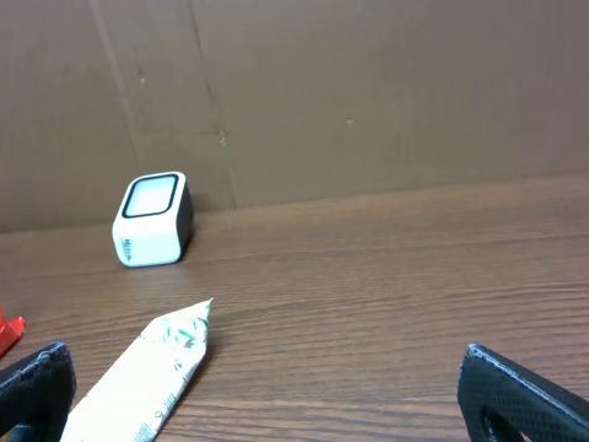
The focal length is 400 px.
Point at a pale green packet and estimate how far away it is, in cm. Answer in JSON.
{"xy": [122, 411], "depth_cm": 27.9}
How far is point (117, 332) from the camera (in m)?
0.416
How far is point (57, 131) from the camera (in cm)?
65.1
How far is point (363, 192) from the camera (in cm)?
61.3
